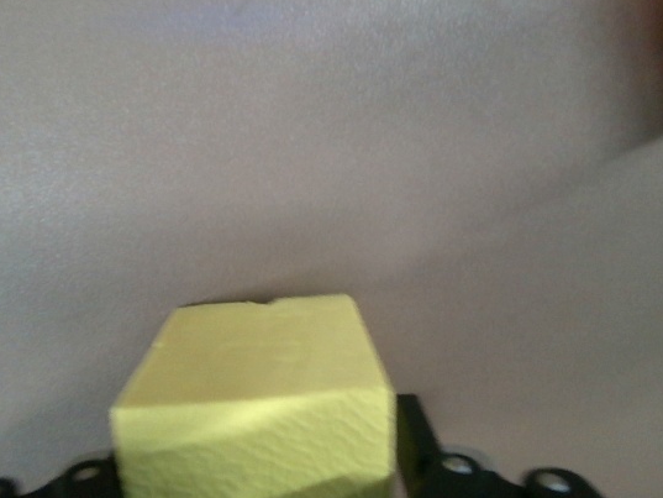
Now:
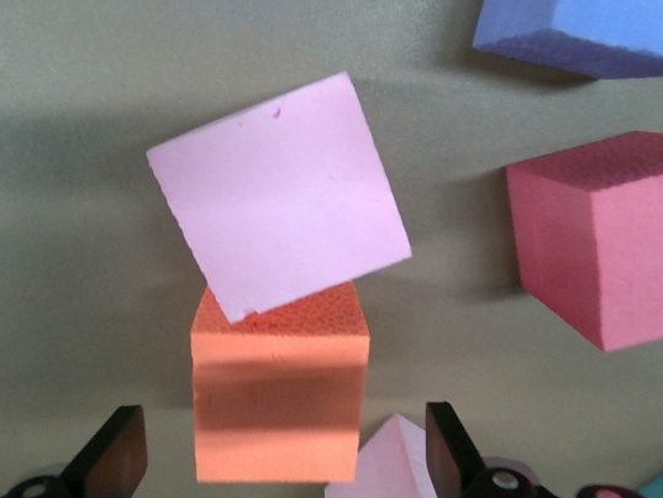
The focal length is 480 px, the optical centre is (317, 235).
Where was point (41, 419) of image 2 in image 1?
[476, 233]
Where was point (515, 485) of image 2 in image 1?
on the gripper
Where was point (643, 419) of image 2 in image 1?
out of view
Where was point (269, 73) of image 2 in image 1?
out of view
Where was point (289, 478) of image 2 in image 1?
out of view
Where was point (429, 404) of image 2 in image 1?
on the gripper
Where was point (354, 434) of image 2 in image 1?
out of view
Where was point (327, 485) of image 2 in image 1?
out of view
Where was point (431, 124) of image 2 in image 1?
out of view
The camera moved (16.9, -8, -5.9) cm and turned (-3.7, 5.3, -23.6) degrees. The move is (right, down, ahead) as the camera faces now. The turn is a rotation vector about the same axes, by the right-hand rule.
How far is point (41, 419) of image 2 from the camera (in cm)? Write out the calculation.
In image 1: (476, 233)
Lens distortion: small
Corrected for the turn = (476, 233) rotated by (3.7, -5.3, 23.6) degrees = (423, 257)
Shift in x = 423 - 41 = 382 px
Pixels from centre = 423 - 317 = 106 px
Depth = (focal length × move right - pixels from centre × move ahead) / shift = (480 × 16.9 - 106 × (-5.9)) / 382 = (8112 - (-625.4)) / 382 = 8737.4 / 382 = 22.9 cm
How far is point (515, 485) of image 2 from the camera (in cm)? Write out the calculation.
In image 1: it moves with the camera, so can't triangulate
Depth by eye ≈ 10.2 cm
